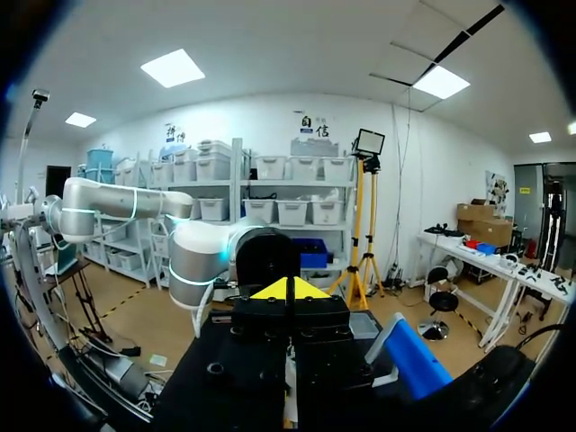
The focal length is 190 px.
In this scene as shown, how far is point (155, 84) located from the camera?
149.8cm

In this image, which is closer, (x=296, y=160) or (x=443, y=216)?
(x=296, y=160)

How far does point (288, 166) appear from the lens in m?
1.957

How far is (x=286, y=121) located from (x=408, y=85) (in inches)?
65.47

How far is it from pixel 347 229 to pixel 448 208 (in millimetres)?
2091

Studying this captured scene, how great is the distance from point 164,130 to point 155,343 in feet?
9.209

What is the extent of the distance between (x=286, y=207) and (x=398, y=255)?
183.6 centimetres

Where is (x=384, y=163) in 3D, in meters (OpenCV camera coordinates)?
(1.239, -0.626, 2.272)

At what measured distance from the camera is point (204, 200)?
1.819 m

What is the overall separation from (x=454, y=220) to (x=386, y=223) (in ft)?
4.787

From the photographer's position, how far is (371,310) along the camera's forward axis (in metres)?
1.780

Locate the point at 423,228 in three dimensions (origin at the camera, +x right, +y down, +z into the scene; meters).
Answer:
(1.968, 0.268, 2.344)

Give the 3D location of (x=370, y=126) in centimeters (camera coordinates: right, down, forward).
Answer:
(106.1, -113.4, 224.1)

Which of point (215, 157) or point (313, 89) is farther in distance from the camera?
point (313, 89)

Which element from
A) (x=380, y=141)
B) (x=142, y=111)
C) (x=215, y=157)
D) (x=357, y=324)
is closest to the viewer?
(x=357, y=324)

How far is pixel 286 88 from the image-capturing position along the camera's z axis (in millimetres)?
2121

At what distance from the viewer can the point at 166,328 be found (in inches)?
49.73

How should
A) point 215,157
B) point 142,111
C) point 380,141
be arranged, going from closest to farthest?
point 380,141, point 215,157, point 142,111

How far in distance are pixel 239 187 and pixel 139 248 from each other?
1.637m

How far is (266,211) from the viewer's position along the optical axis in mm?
1757

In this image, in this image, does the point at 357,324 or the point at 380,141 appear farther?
the point at 380,141

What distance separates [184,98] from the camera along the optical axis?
2056mm

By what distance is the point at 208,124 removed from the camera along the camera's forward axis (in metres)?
2.252
